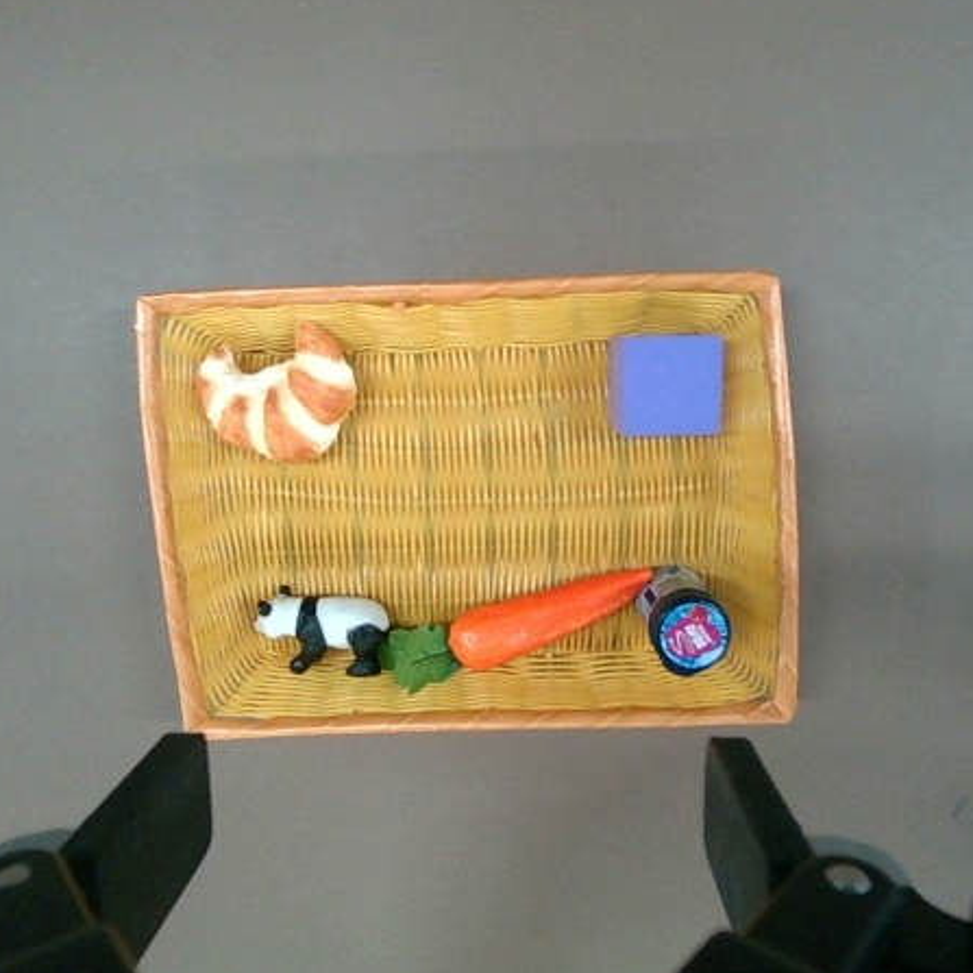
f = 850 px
Q1. How far must the end effector move forward until its tips are level with the small jar at 688,623?
A: 8 in
B: 2 in
C: 4 in
D: 13 in
A1. D: 13 in

Q2. How far must the end effector move forward until its tips are level with the carrot at 490,634?
A: 15 in
B: 10 in
C: 24 in
A2. A: 15 in

Q3. How far must the end effector move forward until its tips are level with the croissant at 281,410?
A: 10 in
B: 32 in
C: 15 in
D: 22 in
A3. C: 15 in

Q4. How far must the end effector move forward until its tips are level with the toy panda at 325,623?
A: 10 in
B: 16 in
A4. B: 16 in

Q5. Where's the toy panda at 325,623 relative to the claw, left or right?
A: right
B: left
A5. B: left

Q6. Does the end effector have to travel left to line up with the croissant at 281,410?
A: No
B: Yes
A6. B: Yes

